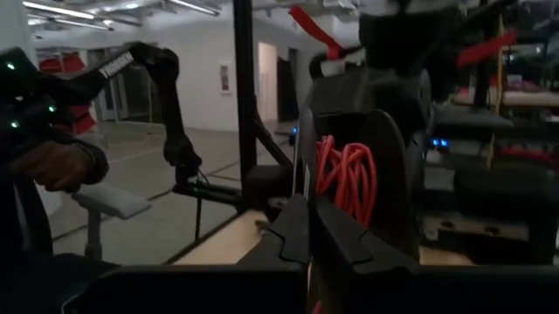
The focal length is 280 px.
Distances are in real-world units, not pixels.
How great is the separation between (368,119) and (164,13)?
20.175 feet

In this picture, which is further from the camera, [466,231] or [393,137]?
[466,231]

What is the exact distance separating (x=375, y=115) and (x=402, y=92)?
34mm

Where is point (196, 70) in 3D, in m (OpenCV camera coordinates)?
(-1.622, -1.697, 5.407)

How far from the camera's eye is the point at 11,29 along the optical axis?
2029 mm

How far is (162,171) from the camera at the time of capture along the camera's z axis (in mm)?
3561

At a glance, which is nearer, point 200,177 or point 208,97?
point 200,177

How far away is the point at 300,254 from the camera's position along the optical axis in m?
0.06

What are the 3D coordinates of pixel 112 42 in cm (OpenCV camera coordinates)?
(-320.7, -220.7, 530.5)

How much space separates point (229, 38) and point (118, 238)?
4229 millimetres

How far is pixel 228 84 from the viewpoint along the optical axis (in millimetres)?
5423

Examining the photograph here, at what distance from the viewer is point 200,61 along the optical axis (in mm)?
5370

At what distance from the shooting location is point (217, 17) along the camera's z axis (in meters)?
5.18

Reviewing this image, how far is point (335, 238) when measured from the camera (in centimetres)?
7.0

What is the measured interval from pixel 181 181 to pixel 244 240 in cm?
34.9

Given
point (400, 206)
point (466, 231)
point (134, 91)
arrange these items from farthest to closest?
point (134, 91)
point (466, 231)
point (400, 206)

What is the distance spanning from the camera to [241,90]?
2.218 ft

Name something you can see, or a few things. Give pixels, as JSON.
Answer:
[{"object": "thin red wire", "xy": [350, 178]}]
